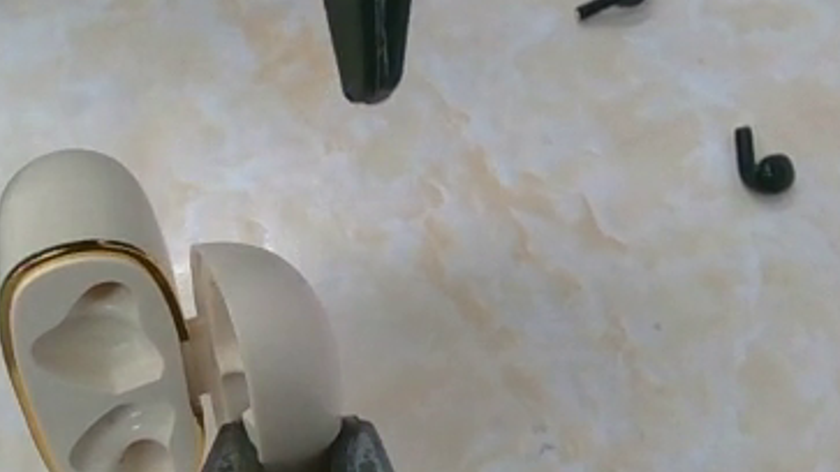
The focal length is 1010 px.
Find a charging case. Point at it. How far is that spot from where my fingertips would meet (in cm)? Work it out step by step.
Where the fingertips would meet: at (307, 446), depth ≈ 14.9 cm
Charging case: at (140, 375), depth ≈ 13.4 cm
Ahead = object depth - fingertip depth = 13.4 - 14.9 = -1.5 cm
Right of the fingertips ≈ -2.2 cm
Down from the fingertips ≈ -1.1 cm
Straight-line distance = sqrt(ahead^2 + right^2 + down^2) = sqrt((-1.5)^2 + (-2.2)^2 + (-1.1)^2) = 2.9 cm
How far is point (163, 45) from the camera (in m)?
0.423
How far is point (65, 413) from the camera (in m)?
0.134
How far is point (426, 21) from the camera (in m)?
0.417
